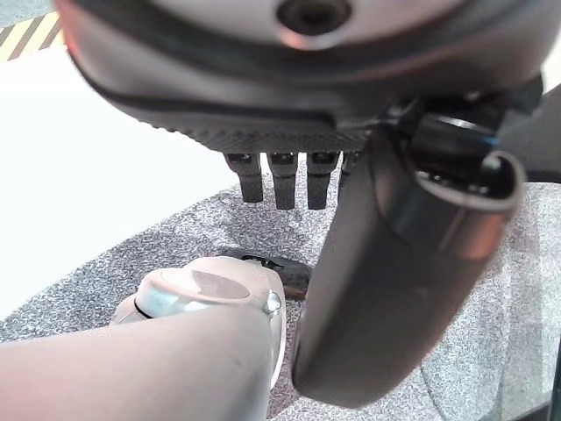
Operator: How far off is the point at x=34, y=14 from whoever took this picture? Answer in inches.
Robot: It's roughly 20.1 in from the lens.
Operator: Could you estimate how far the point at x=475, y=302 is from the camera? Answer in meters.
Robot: The point at x=475, y=302 sits about 0.564 m away.
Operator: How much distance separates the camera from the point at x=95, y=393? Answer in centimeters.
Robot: Roughly 7.3 cm from the viewpoint.
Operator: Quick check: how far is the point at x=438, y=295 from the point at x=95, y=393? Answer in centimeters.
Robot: It's about 9.5 cm.
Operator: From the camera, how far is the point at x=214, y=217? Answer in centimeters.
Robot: Its depth is about 51.0 cm.
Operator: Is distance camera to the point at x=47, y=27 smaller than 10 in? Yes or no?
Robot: no
